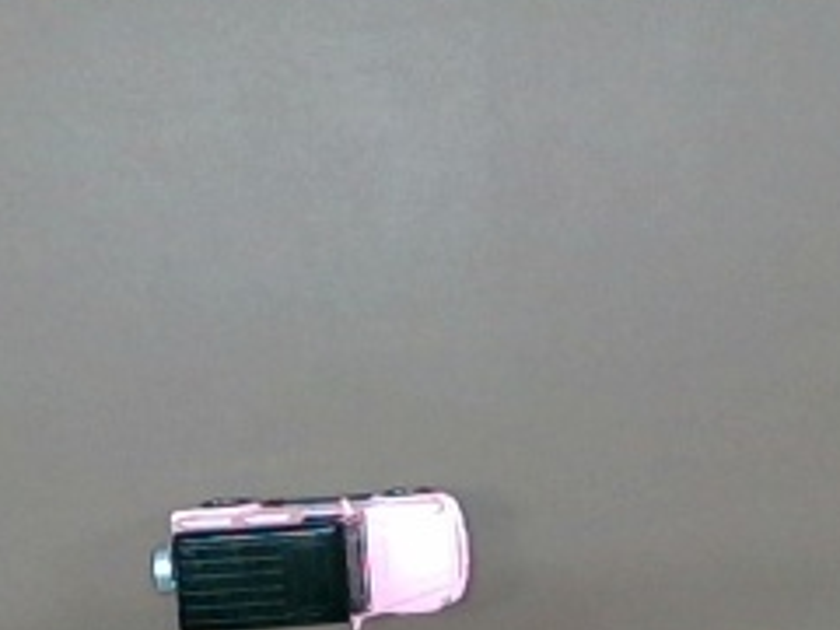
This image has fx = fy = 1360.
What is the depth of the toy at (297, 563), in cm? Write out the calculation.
Actual size ~ 13.0 cm
Endpoints: (154, 572), (465, 554)
Apparent size = sqrt((465 - 154)**2 + (572 - 554)**2) = 312 px
Depth = focal length * actual size / apparent size = 1360 * 13.0 / 312 = 56.7 cm
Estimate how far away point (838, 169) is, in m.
0.59
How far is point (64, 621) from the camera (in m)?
0.60
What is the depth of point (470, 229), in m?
0.59
